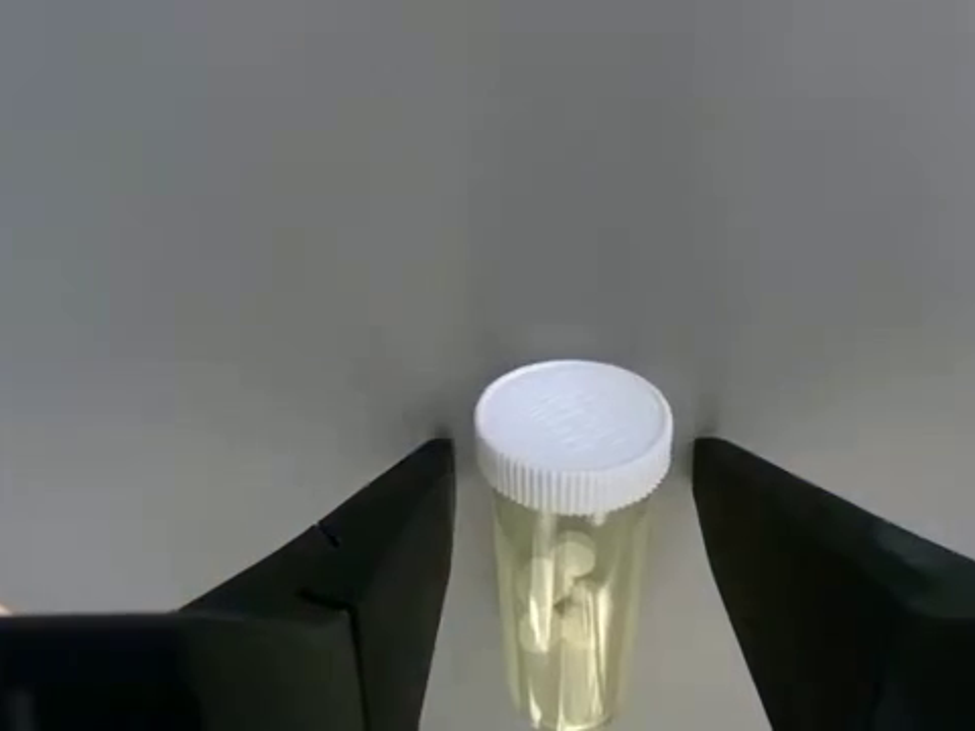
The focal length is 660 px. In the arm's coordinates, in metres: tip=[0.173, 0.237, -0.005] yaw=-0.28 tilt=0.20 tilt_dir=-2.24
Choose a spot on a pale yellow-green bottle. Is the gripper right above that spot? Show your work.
Pale yellow-green bottle: at (569, 415)
Spot straight below the gripper: (590, 475)
Gap right in the image ≈ -0.004 m
Gap up in the image ≈ 0.020 m
Image right, in the arm's axes = (cos(yaw), sin(yaw)) = (cos(-0.28), sin(-0.28)) = (0.961, -0.276)
Image up, in the arm's axes = (-sin(yaw), cos(yaw)) = (0.276, 0.961)
Move = gap right * image right + gap up * image up = -0.004 * (0.961, -0.276) + 0.020 * (0.276, 0.961) = (0.002, 0.020) m
Target = tip + move = (0.173, 0.237) + (0.002, 0.020) = (0.175, 0.257) m
Length of the move = sqrt(0.002^2 + 0.020^2) = 0.02010 m
Lined up (within 0.02 m)? 0.02010 >= 0.02, so no
